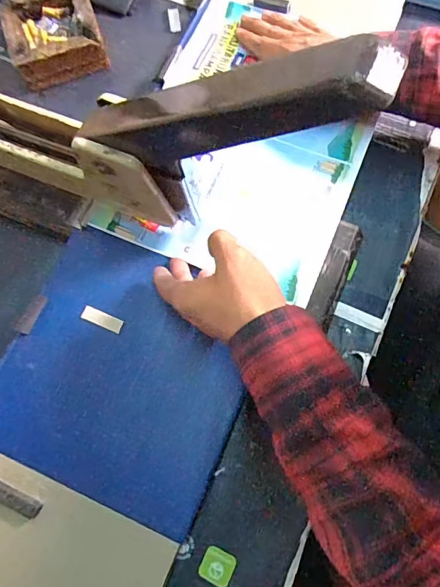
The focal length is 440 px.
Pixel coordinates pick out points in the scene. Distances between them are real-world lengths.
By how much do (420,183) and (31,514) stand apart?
1.515 feet

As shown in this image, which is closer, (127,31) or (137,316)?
(137,316)

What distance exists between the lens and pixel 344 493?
0.242m

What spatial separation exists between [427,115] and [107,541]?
1.454ft

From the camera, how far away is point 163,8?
0.528 metres

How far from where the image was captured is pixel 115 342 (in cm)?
40.2

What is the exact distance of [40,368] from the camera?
1.311 feet

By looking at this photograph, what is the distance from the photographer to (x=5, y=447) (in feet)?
1.264

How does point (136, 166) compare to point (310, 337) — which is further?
point (136, 166)

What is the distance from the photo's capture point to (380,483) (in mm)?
236

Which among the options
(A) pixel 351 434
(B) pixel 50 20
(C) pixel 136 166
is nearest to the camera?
(A) pixel 351 434

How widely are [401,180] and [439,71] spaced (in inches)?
4.77

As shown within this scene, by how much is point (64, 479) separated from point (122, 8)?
0.516 meters

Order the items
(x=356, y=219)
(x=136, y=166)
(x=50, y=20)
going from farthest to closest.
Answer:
(x=50, y=20) > (x=356, y=219) > (x=136, y=166)

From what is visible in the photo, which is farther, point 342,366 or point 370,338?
point 370,338

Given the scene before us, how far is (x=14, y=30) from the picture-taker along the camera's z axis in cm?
48.2

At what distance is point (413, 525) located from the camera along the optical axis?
0.231 m

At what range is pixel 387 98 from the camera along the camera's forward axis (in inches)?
6.32

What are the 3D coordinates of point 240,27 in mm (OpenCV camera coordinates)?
(23, -291, 470)

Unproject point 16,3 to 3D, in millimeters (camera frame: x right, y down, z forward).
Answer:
(-229, -327, 492)

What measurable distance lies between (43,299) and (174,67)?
27.7cm

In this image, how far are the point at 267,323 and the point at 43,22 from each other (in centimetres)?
46.4

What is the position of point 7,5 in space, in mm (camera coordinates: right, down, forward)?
(-237, -322, 489)
